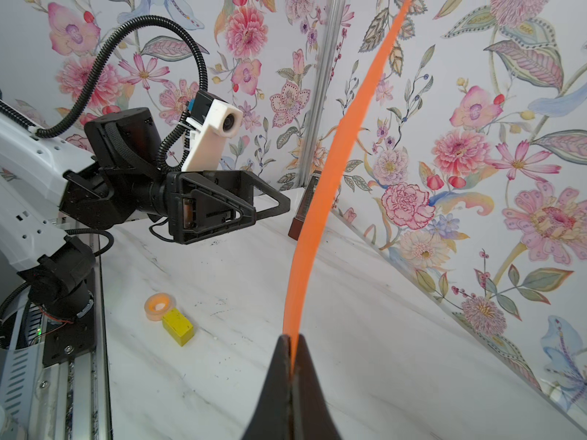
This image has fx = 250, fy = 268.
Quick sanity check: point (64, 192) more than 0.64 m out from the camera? nope
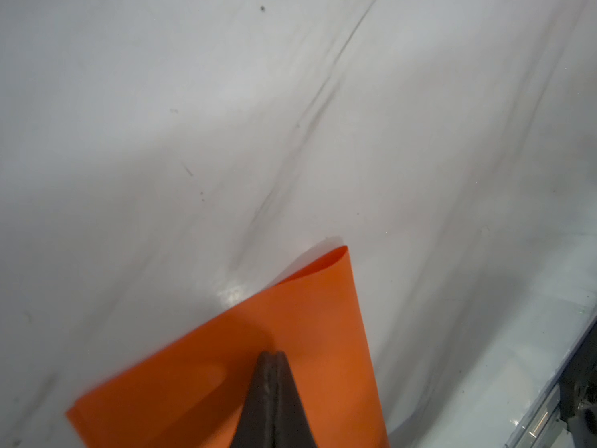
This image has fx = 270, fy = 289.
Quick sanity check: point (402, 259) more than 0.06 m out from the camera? yep
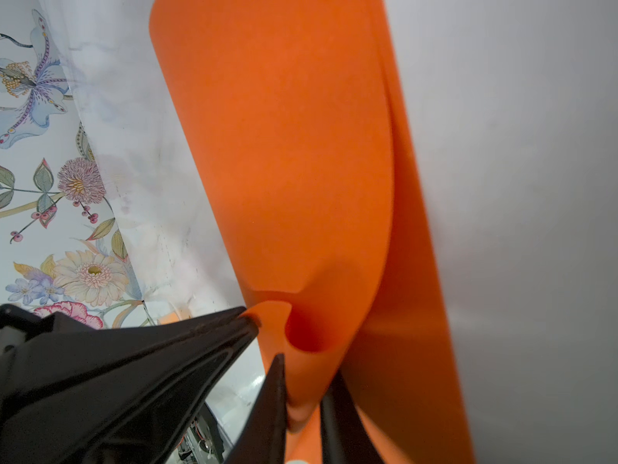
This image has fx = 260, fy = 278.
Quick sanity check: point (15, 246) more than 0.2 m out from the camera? yep
